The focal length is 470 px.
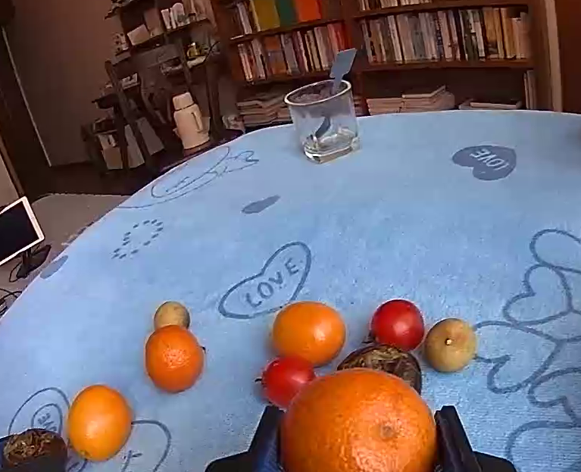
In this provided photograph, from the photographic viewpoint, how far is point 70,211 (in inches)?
76.77

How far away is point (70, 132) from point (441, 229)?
4.955m

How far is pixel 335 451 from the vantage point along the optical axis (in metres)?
0.091

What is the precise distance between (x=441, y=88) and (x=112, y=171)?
2785 millimetres

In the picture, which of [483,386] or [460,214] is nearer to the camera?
[483,386]

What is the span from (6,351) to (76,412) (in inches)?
7.33

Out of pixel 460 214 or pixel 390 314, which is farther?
pixel 460 214

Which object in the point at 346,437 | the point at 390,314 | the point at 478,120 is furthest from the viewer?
the point at 478,120

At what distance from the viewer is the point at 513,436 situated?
17.5 cm

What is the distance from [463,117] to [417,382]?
406 mm

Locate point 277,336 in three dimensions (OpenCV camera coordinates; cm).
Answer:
(-0.8, 5.4, 25.2)

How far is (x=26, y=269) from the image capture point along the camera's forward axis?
1490mm

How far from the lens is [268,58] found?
2398 mm

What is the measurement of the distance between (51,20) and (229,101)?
8.791 ft

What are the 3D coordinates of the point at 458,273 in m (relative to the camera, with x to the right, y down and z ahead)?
(0.107, 0.023, 0.284)

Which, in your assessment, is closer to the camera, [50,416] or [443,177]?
[50,416]

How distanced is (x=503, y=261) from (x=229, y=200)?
0.944ft

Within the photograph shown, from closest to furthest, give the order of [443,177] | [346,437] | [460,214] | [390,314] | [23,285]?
[346,437]
[390,314]
[460,214]
[443,177]
[23,285]

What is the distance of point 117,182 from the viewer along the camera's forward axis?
346.3cm

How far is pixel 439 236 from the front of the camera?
325 millimetres

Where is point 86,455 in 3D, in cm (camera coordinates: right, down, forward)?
(-11.9, 11.6, 22.2)

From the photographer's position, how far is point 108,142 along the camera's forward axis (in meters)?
3.597

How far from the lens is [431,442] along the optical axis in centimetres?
9.6
